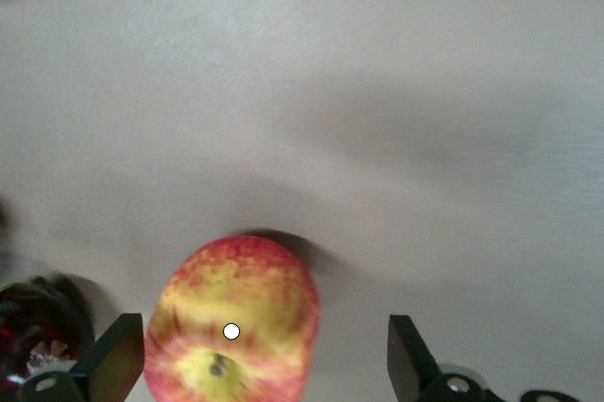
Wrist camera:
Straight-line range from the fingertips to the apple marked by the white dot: 3 cm.
